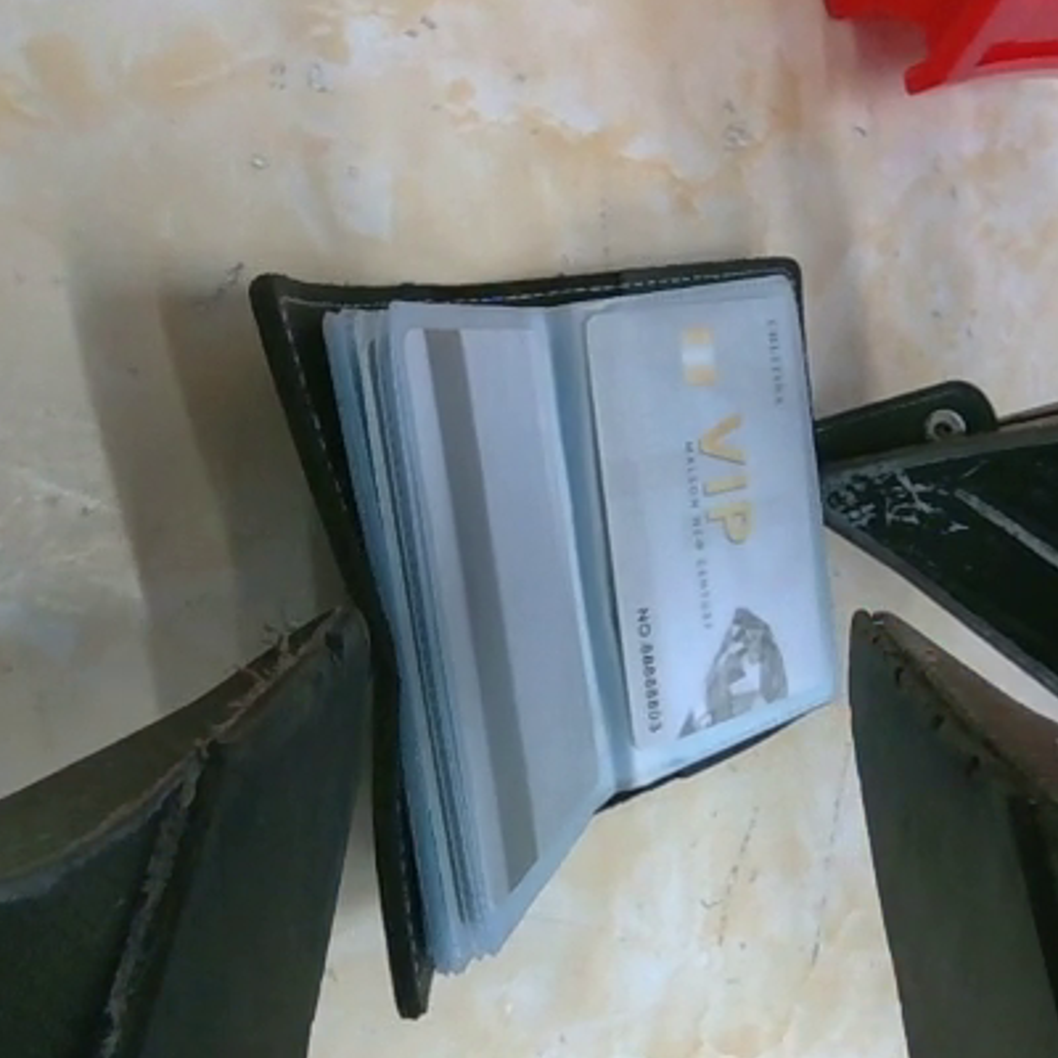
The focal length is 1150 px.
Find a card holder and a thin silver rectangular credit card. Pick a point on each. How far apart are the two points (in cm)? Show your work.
Card holder: pixel (294, 305), depth ≈ 15.4 cm
Thin silver rectangular credit card: pixel (691, 361), depth ≈ 22.8 cm
Difference across the image ≈ 5.9 cm
Depth difference = 22.8 − 15.4 = 7.4 cm
Total distance = √(difference across the image² + depth difference²) = √(5.9² + 7.4²) = 9.5 cm
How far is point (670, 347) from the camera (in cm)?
22.5
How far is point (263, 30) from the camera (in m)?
0.18
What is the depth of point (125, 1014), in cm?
7.5
